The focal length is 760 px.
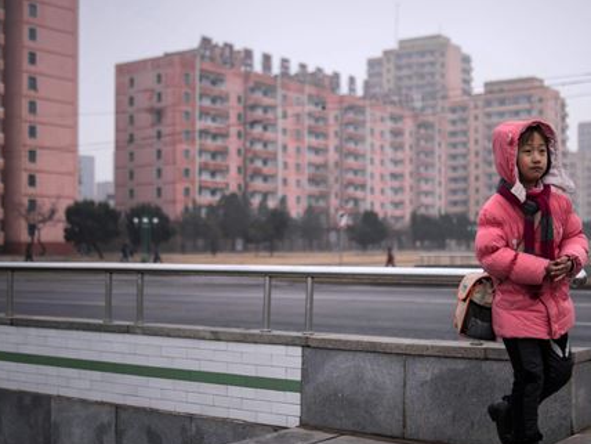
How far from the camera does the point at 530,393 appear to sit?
13.3ft

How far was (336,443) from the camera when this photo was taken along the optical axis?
519cm

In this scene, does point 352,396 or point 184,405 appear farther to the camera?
point 184,405

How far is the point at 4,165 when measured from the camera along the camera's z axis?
246 feet

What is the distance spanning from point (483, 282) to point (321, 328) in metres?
7.88

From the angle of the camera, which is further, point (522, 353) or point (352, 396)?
point (352, 396)

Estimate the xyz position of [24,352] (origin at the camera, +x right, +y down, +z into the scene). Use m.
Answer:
(-2.84, 1.37, 8.07)

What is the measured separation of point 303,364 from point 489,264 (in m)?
2.30

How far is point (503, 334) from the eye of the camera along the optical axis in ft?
13.4

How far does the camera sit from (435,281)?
5464 mm

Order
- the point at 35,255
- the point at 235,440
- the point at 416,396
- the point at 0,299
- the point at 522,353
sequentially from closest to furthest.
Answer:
the point at 522,353 → the point at 416,396 → the point at 235,440 → the point at 0,299 → the point at 35,255

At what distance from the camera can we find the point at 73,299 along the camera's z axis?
1703 centimetres

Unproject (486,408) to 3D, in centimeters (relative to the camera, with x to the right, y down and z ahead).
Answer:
(123, 120, 479)

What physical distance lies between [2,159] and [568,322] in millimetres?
75588

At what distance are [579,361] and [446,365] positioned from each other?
0.89m

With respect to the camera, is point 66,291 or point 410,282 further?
point 66,291

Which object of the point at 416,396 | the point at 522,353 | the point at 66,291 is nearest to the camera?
the point at 522,353

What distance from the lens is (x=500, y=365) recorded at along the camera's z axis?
4835mm

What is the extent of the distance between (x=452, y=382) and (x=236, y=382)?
6.45 feet

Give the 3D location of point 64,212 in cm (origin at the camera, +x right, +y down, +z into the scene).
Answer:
(-2288, -92, 7645)

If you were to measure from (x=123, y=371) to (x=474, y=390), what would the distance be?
3540 millimetres

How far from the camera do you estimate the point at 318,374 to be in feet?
18.7

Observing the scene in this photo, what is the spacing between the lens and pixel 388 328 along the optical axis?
11678mm
